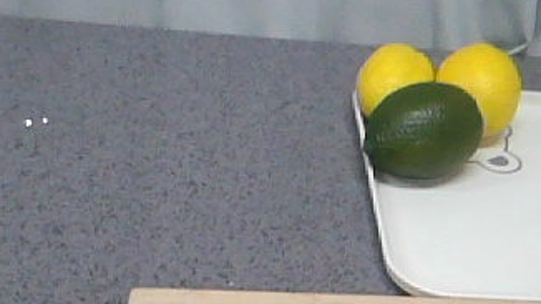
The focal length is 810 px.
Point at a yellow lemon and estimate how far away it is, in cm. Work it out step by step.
Location: (395, 65)
Edge pixels: (358, 89), (423, 54)
Apparent span = sqrt((423 - 358)^2 + (89 - 54)^2) = 74 px
Real span ≈ 5.6 cm
Distance = focal length * real span / apparent span = 810 * 5.6 / 74 = 61.3 cm
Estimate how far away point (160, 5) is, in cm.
72.0
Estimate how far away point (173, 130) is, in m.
0.594
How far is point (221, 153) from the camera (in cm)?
57.4
